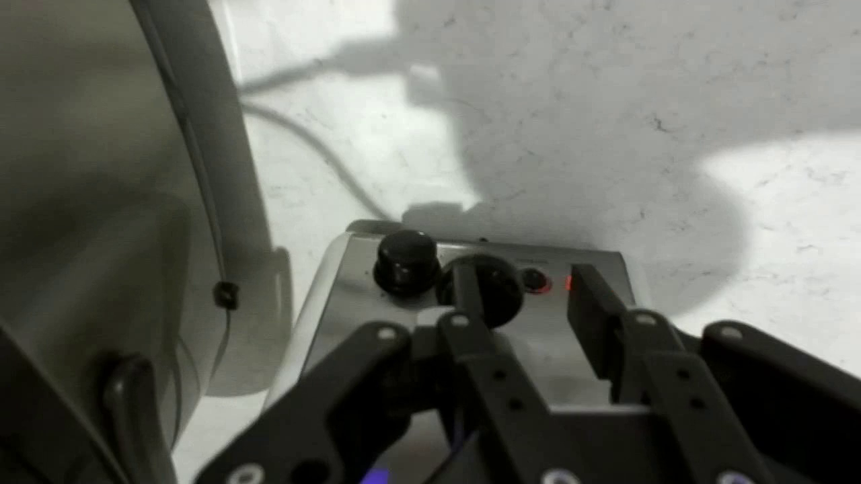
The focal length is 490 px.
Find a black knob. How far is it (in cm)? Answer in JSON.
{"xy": [407, 261], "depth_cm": 20.4}
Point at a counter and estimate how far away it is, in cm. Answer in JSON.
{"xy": [572, 142], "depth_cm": 22.1}
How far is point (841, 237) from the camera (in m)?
0.242
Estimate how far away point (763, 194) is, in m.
0.230
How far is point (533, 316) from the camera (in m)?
0.214
